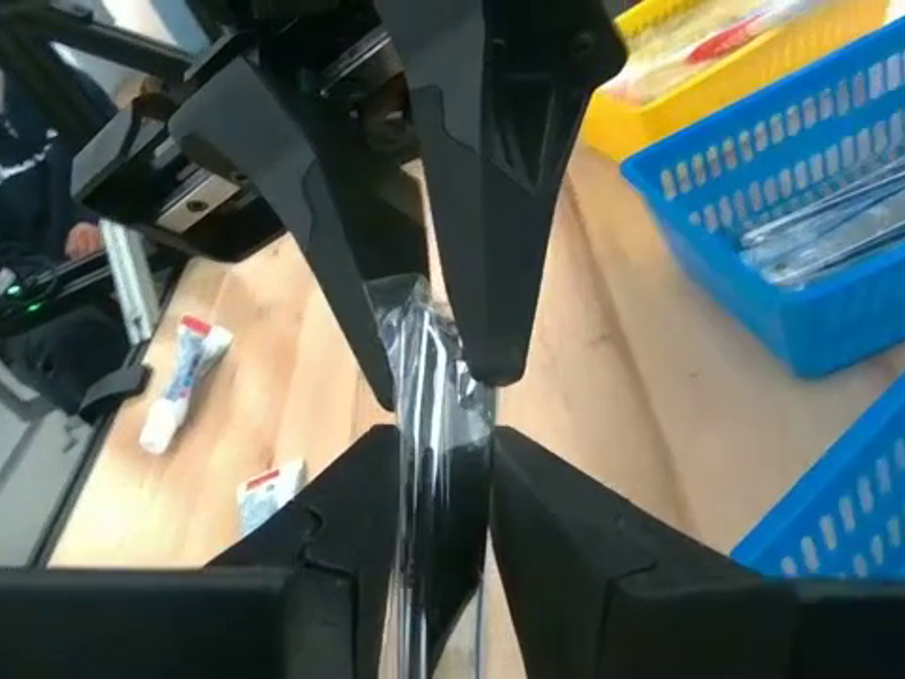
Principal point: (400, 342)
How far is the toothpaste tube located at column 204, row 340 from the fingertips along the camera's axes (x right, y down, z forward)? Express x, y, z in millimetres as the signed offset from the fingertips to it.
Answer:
(-137, -19, 298)
